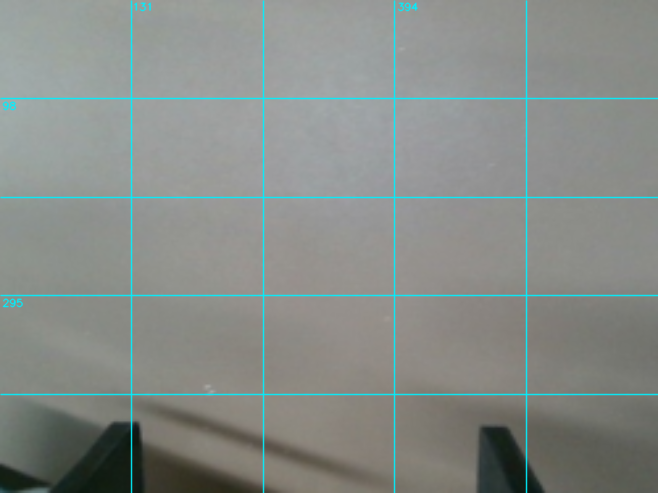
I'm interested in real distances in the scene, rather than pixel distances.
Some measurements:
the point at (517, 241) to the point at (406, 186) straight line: 6.7 cm
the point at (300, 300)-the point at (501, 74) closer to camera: the point at (501, 74)
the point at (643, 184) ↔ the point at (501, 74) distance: 9.1 cm
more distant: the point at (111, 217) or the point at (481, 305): the point at (111, 217)
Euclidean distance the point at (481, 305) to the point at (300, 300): 10.5 cm
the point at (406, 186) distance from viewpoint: 31.7 cm
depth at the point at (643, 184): 27.7 cm
